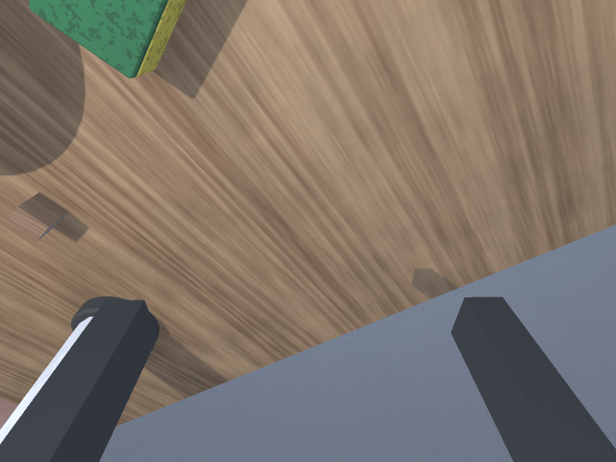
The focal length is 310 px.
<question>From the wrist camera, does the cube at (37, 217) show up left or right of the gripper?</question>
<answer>Easy: left.</answer>
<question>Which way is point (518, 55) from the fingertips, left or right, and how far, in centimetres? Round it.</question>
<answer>Maybe 14 centimetres right.</answer>
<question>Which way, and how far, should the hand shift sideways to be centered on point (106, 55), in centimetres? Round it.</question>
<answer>11 centimetres left, more or less.</answer>
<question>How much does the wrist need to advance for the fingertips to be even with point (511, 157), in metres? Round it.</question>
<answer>That'd be 0.17 metres.</answer>
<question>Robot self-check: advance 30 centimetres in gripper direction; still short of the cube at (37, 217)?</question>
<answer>No</answer>
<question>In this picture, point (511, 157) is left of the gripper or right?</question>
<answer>Easy: right.</answer>
